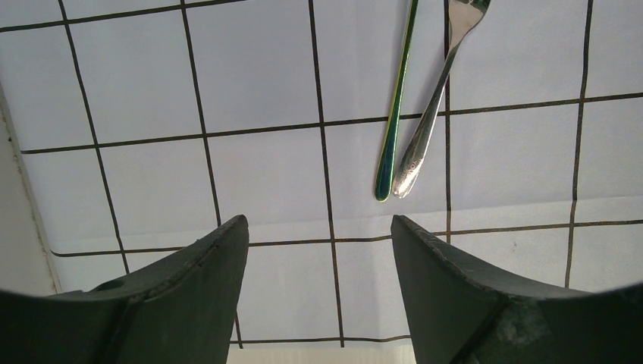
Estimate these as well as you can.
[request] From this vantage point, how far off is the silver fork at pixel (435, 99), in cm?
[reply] 20.9 centimetres
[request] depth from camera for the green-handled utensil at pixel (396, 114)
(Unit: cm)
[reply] 21.2 centimetres
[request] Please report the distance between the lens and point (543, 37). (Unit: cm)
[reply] 19.6 centimetres
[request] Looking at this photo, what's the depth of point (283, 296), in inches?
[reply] 9.9 inches
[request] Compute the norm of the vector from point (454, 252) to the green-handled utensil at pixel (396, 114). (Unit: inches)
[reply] 5.2 inches
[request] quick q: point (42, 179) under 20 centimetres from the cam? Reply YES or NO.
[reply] NO
